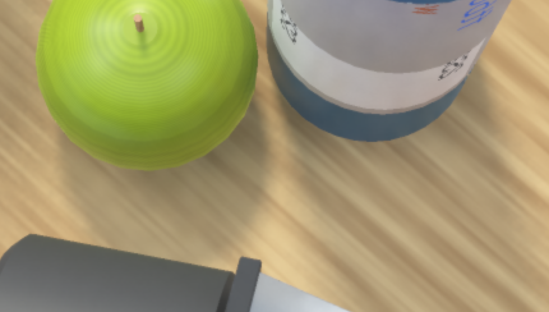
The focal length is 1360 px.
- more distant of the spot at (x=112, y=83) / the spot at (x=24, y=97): the spot at (x=24, y=97)
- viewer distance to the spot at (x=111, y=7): 42.9 centimeters
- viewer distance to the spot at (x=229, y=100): 44.0 centimeters
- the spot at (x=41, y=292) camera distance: 35.3 centimeters
